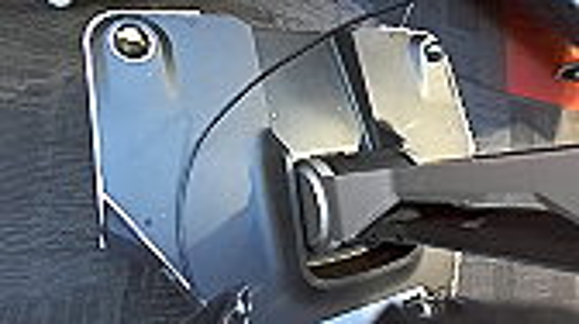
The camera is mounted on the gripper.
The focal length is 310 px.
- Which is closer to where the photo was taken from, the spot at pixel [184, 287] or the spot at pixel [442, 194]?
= spot at pixel [442, 194]
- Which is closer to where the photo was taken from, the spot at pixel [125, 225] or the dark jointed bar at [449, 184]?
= dark jointed bar at [449, 184]
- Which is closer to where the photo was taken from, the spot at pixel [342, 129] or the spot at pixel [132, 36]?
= spot at pixel [132, 36]
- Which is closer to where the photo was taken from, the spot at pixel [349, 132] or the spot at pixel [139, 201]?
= spot at pixel [139, 201]
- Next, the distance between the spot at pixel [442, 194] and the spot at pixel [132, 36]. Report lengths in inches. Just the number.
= 15.5
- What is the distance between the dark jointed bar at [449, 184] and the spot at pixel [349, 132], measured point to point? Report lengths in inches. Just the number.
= 12.4
